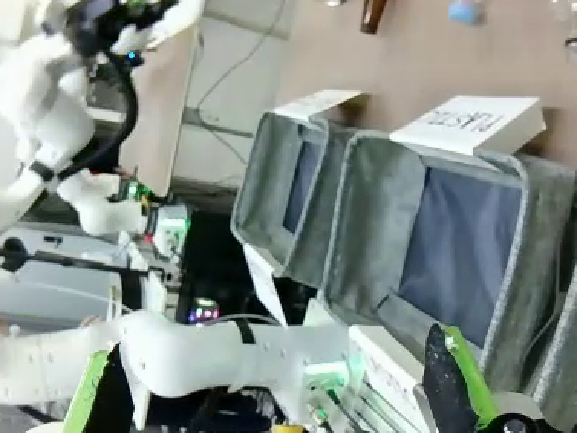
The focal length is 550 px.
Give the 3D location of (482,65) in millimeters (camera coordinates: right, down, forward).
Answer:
(222, -171, 592)

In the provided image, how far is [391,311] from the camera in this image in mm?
660

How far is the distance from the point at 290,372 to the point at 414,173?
46.9 centimetres

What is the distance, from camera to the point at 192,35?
1.853 meters

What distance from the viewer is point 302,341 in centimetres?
96.9

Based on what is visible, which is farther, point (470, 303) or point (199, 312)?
point (199, 312)

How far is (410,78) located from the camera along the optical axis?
2.329 ft

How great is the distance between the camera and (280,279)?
2.521 feet

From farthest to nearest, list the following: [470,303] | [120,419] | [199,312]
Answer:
1. [199,312]
2. [470,303]
3. [120,419]

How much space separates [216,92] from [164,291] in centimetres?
99.4

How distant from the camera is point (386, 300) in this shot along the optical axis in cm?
67.4

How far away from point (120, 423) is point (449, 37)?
635 millimetres

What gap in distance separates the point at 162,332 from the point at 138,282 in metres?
1.401

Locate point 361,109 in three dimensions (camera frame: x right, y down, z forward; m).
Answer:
(0.109, -0.158, 0.811)

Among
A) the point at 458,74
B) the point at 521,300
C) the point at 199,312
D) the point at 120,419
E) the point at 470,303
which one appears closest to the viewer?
the point at 120,419

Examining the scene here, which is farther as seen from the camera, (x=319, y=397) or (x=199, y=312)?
(x=199, y=312)

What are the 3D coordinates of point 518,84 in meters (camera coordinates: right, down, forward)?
(0.242, -0.137, 0.542)

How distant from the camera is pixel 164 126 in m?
1.950

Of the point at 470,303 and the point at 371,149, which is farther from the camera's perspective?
the point at 371,149

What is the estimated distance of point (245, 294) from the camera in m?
2.339

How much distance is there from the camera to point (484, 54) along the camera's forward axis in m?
0.589

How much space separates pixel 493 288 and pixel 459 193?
117 mm

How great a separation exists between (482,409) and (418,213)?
565 mm
